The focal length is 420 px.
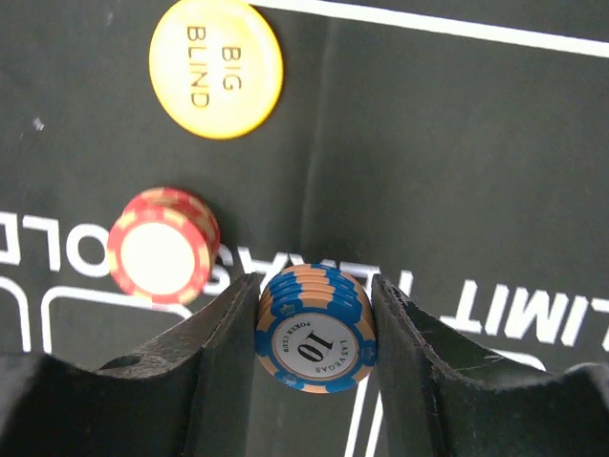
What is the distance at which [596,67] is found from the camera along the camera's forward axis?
0.468 feet

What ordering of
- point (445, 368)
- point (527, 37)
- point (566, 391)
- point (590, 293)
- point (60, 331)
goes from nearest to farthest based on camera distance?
point (566, 391)
point (445, 368)
point (527, 37)
point (590, 293)
point (60, 331)

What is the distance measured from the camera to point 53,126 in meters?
0.166

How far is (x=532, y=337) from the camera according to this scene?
0.570 ft

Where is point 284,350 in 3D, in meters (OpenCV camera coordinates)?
(-0.006, 0.038, 0.128)

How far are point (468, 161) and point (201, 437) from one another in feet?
0.431

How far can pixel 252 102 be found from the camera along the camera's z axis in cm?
15.3

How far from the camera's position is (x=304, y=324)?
0.124 metres

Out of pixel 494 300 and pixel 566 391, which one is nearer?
pixel 566 391

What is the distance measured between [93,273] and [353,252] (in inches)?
4.44

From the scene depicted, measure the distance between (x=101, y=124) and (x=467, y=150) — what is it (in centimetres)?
14.1

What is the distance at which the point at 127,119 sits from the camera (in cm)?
16.3

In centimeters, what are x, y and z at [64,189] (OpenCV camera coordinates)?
(-9.8, -1.6, 17.3)

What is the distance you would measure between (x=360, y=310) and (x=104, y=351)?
133 mm

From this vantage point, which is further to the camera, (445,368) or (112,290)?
(112,290)

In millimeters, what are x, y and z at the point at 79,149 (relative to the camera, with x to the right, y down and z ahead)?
(-89, -31, 168)

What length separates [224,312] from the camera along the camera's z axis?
10.5 cm

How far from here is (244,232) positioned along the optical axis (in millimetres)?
172

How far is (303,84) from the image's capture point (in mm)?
153

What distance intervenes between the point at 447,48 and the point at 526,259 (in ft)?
0.289

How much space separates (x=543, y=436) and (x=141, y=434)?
0.049 m

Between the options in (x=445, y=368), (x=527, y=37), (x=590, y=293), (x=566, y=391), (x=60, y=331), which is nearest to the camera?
(x=566, y=391)

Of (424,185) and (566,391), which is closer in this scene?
(566,391)
